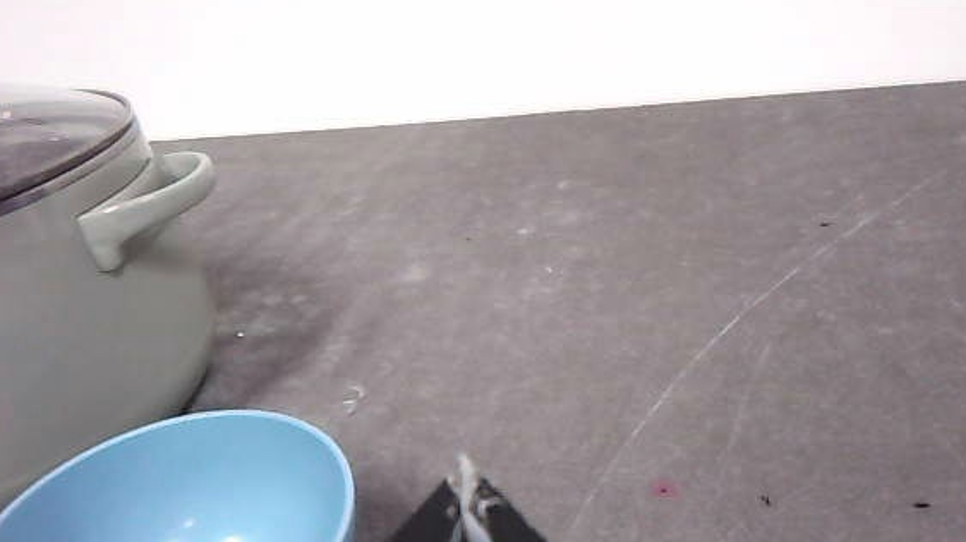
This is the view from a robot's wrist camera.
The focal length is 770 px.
**How far to the side of the end effector does the blue plate located at column 163, row 530 lie?
(1) left 0.110 m (2) right 0.110 m**
1

**How far is the steamer located at column 43, row 318 from my fingertips?
(1) 0.225 m (2) 0.336 m**
1

**Determine the axial distance between the fingertips and the blue plate located at column 163, row 530.
(1) 0.065 m (2) 0.033 m (3) 0.126 m**
3

